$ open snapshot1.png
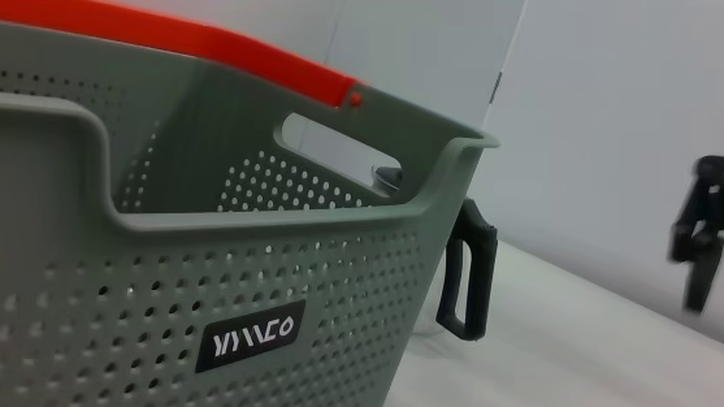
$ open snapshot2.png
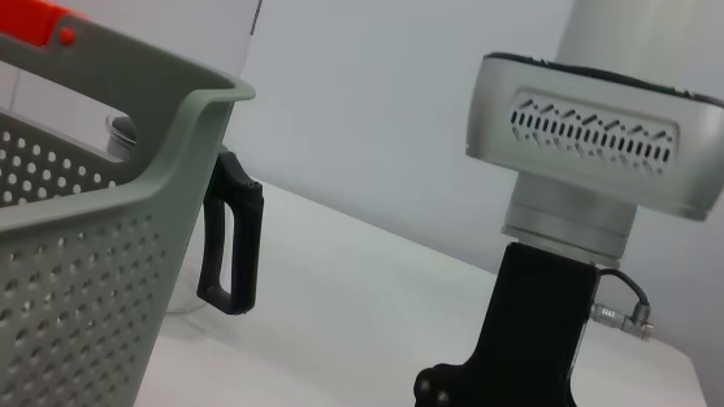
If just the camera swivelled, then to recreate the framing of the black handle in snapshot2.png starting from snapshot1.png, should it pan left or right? Right.
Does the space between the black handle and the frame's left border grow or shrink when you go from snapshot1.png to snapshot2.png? Shrink.
